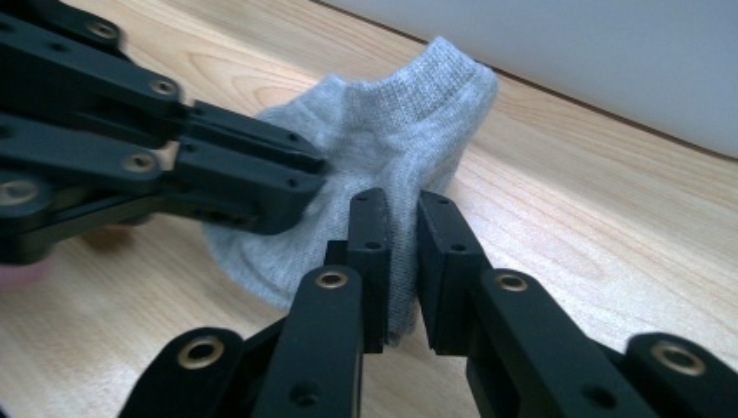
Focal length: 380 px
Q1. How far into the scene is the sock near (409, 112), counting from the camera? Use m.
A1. 0.09 meters.

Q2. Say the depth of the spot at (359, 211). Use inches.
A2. 3 inches.

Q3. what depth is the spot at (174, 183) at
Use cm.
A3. 9 centimeters.

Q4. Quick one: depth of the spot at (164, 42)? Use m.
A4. 0.19 meters.

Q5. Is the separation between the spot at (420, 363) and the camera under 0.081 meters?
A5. No.

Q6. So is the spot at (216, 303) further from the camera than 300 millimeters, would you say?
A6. No.

